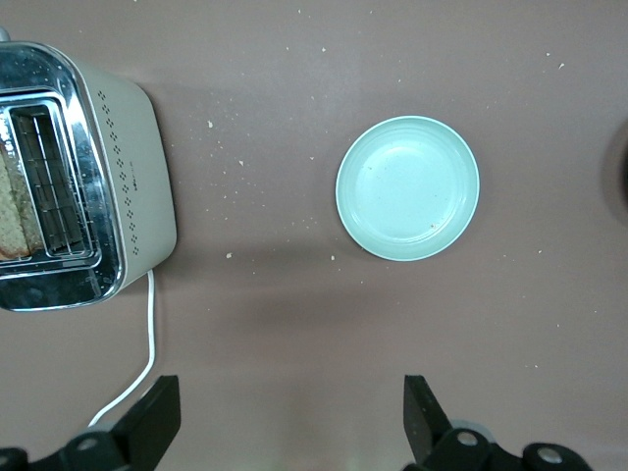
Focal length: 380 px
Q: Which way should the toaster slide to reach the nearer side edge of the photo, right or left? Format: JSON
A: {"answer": "left"}
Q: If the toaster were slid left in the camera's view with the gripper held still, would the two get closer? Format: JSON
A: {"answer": "no"}
